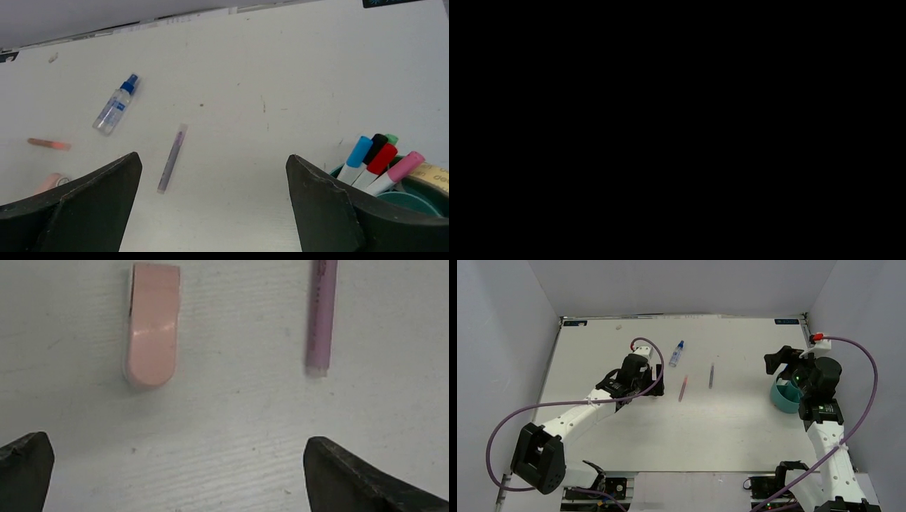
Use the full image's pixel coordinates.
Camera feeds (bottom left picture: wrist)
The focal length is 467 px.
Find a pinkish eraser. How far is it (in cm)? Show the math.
Pixel: (153, 325)
Opposite edges: (149, 390), (156, 263)
Span in the image = sqrt((156 - 149)**2 + (390 - 263)**2) = 127 px
Actual span ~ 6.3 cm
Depth = focal length * actual span / span in the image = 467 * 6.3 / 127 = 23.2 cm
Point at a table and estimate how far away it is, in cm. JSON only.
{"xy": [213, 495], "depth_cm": 26.9}
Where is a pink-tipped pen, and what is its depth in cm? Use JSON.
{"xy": [323, 289], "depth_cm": 26.2}
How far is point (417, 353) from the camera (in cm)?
28.3
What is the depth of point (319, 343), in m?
0.265
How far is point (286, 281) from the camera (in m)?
0.267
